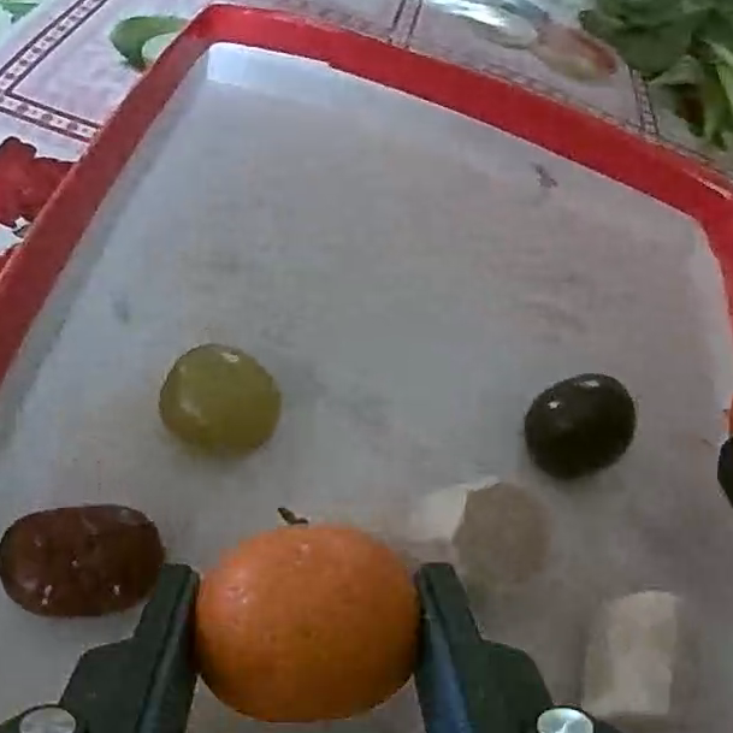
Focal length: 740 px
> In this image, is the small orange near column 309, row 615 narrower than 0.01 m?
no
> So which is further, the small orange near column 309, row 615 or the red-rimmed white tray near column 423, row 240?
the red-rimmed white tray
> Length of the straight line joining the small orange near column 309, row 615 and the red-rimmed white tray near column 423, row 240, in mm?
approximately 141 mm
